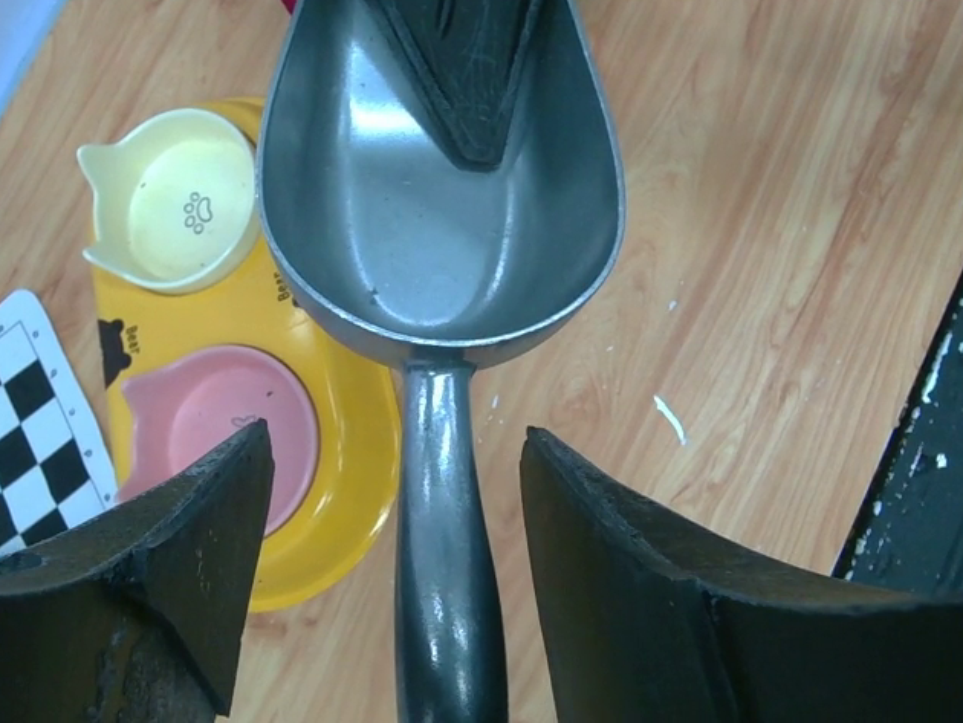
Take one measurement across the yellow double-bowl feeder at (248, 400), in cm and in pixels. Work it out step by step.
Actual size ≈ 34.2 cm
Edges: (190, 108), (289, 604)
Apparent size = sqrt((289 - 190)^2 + (604 - 108)^2) = 506 px
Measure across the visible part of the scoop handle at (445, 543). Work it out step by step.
Actual size ≈ 1.7 cm
Edges: (399, 543), (488, 543)
Apparent size = 488 - 399 = 89 px
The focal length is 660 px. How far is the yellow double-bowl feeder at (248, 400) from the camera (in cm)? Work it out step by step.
Depth = focal length * actual size / apparent size = 660 * 34.2 / 506 = 44.6 cm
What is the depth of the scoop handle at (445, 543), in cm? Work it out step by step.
Depth = focal length * actual size / apparent size = 660 * 1.7 / 89 = 12.6 cm
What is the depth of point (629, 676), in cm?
8.0
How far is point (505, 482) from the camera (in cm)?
41.6
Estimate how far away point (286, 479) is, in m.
0.42
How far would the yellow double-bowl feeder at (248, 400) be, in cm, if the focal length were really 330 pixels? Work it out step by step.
Depth = focal length * actual size / apparent size = 330 * 34.2 / 506 = 22.3 cm
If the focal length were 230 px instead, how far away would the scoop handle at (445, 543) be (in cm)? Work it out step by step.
Depth = focal length * actual size / apparent size = 230 * 1.7 / 89 = 4.4 cm
